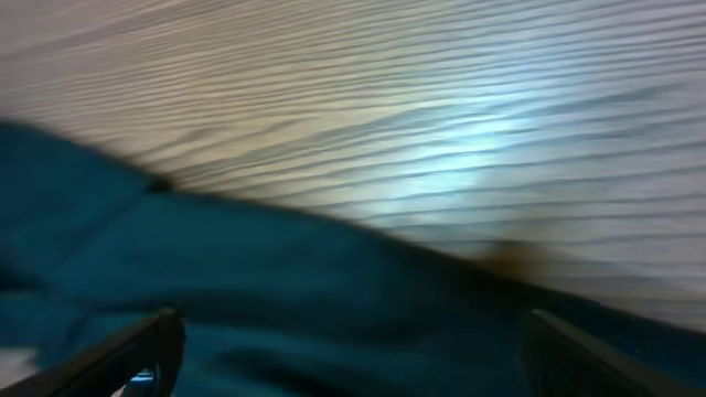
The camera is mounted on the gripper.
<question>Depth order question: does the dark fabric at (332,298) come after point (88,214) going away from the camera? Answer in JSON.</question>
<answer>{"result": false}</answer>
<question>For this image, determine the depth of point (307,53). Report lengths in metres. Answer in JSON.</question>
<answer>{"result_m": 0.226}</answer>
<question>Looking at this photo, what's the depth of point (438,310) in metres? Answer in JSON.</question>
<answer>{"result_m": 0.189}</answer>
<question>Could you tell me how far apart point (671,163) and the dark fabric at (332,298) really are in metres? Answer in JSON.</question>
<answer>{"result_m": 0.177}</answer>
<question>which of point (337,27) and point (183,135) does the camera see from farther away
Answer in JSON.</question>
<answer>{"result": "point (183,135)"}</answer>
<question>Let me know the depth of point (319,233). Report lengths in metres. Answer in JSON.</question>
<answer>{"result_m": 0.208}</answer>
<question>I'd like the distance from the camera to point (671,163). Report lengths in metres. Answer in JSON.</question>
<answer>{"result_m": 0.160}</answer>
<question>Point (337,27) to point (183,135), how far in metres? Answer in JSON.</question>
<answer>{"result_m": 0.139}</answer>
